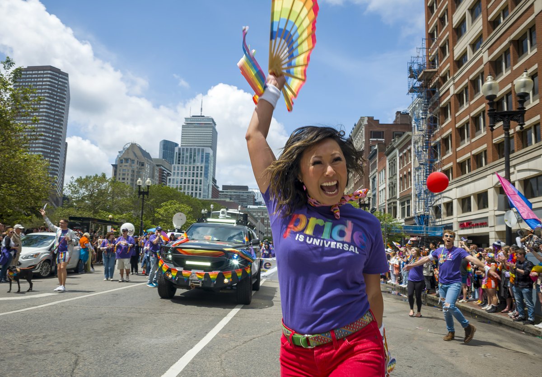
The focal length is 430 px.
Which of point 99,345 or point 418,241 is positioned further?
point 418,241

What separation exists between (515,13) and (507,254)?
21.3 meters

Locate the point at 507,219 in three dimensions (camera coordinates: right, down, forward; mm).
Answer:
(5917, 763, 10773)

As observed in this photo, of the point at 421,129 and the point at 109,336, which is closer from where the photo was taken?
the point at 109,336

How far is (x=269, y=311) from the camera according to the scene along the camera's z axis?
9.46 m

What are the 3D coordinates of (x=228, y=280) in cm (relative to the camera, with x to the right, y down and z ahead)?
(-96, 208, 973)

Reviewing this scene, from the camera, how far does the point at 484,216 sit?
31344 millimetres

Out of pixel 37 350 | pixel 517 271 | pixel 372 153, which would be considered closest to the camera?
pixel 37 350

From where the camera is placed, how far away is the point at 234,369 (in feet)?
16.2

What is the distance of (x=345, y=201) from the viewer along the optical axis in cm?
225

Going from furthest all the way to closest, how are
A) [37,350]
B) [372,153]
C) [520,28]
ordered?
[372,153], [520,28], [37,350]

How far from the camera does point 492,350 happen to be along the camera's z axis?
7211 mm

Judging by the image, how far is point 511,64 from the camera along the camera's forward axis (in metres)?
27.8

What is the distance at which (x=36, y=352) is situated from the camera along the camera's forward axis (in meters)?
5.18

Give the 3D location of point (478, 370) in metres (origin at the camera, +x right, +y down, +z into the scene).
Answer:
(2.76, 2.42, 5.72)

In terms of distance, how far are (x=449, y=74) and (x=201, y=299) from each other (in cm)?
3579

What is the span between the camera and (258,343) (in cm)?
632

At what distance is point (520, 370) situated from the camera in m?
5.93

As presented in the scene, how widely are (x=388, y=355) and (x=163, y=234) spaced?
15.1 m

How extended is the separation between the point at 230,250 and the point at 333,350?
808cm

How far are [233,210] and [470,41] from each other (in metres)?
23.5

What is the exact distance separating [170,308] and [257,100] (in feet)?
25.2

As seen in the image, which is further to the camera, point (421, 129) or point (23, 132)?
point (421, 129)
